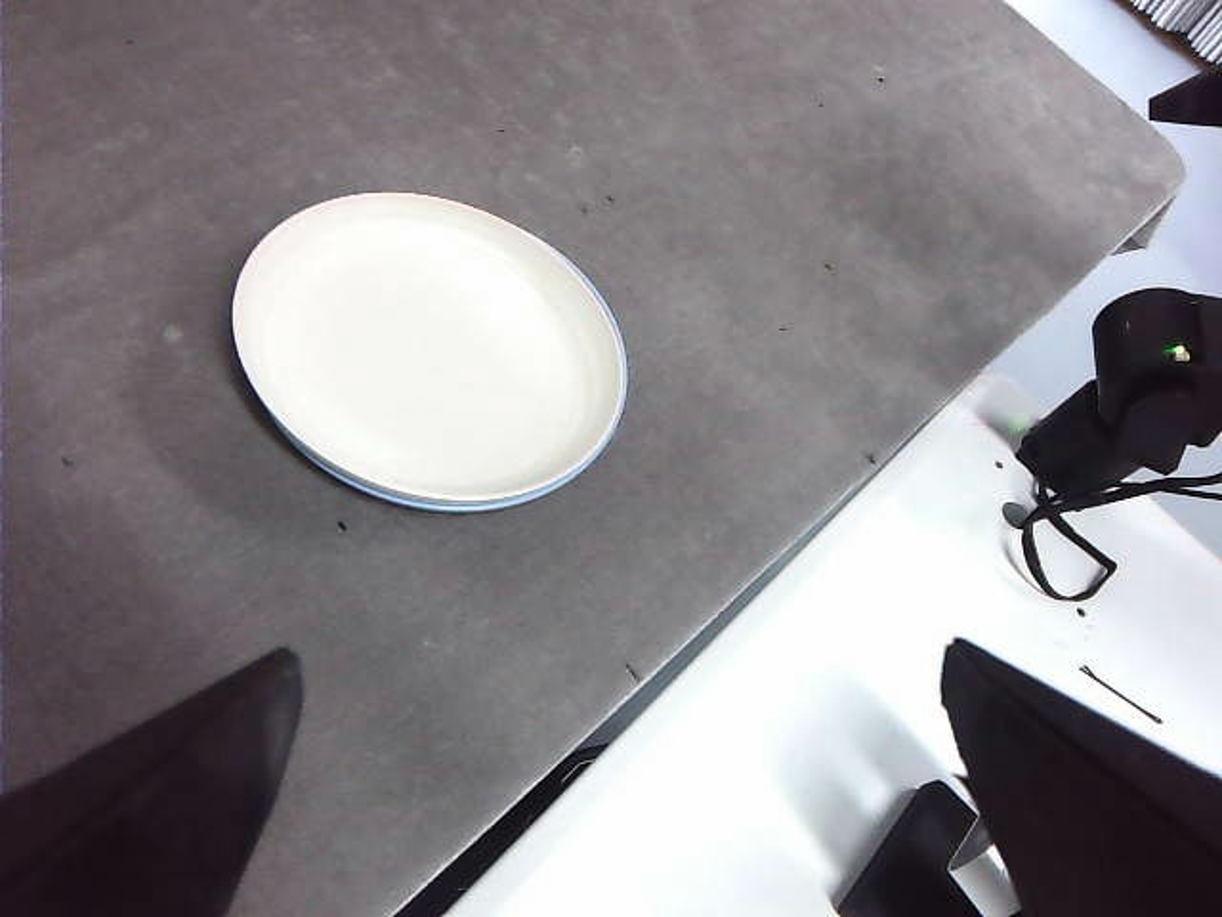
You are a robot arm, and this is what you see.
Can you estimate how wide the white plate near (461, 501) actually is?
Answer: Around 21.4 cm, I'd say.
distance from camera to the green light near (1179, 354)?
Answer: Roughly 46.8 cm from the viewpoint.
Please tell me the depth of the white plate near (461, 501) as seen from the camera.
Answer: It's about 43.4 cm away.
